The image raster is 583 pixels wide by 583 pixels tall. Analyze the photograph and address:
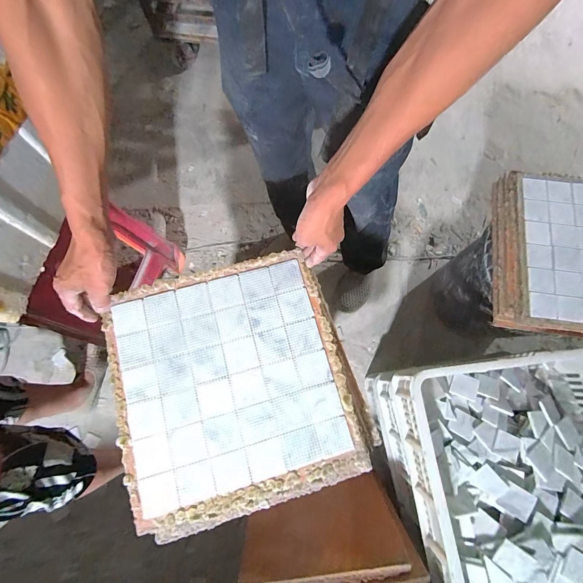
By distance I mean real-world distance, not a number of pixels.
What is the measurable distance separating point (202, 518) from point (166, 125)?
124.0cm

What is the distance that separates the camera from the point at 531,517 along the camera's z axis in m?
0.478

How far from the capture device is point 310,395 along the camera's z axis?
438 millimetres

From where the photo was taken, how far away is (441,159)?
1038 mm

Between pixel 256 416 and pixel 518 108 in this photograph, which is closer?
pixel 256 416

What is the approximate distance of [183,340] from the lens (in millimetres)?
447

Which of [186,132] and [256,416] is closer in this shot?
[256,416]

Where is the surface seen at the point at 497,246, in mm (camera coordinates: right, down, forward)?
(430, -94, 614)

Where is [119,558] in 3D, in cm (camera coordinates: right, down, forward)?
(-41.3, 64.2, 70.6)

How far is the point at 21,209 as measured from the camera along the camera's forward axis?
451 mm

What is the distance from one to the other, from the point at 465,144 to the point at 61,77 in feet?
3.800

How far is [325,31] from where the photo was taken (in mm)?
372

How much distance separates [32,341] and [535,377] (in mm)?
1391

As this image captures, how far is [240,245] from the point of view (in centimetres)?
103.3

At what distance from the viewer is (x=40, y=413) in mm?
723

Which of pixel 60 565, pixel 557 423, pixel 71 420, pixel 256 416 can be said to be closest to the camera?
pixel 256 416

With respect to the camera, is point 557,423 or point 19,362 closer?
point 557,423

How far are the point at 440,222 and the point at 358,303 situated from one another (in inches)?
16.15

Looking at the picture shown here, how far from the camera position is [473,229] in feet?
3.245

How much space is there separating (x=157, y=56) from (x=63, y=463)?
1317 millimetres

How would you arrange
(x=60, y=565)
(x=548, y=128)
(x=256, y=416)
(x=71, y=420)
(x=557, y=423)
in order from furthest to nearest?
(x=548, y=128)
(x=71, y=420)
(x=60, y=565)
(x=557, y=423)
(x=256, y=416)

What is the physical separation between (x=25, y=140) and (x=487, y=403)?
907 mm

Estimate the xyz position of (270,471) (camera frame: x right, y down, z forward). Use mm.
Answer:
(-30, 251, 410)
